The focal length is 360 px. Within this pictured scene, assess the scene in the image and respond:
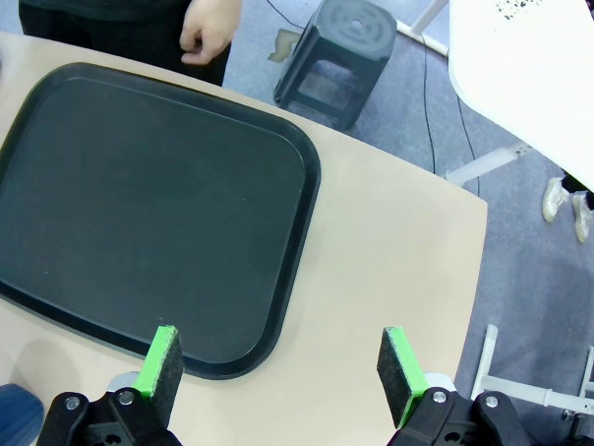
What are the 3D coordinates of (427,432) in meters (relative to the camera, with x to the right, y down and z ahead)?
(0.034, 0.053, 0.076)

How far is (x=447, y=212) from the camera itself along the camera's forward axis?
41.1 cm

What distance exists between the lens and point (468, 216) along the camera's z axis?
41.9cm

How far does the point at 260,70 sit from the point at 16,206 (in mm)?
1196

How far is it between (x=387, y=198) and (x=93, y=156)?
322 millimetres

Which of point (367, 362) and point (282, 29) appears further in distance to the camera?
point (282, 29)

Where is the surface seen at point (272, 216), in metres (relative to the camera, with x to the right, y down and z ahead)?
(-0.024, -0.007, 0.353)

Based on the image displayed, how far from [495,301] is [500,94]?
47.17 inches

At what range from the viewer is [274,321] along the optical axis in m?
0.328

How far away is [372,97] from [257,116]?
1187mm

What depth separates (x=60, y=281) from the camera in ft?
0.954

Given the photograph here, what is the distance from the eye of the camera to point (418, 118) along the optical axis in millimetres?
1456

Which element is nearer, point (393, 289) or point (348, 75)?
point (393, 289)

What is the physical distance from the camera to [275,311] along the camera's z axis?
0.331m

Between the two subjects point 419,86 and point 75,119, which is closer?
point 75,119

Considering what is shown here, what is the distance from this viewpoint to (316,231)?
0.365 meters

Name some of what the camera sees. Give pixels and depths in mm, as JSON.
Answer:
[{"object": "desk", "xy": [370, 249], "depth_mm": 376}]

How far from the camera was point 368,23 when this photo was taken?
3.314ft
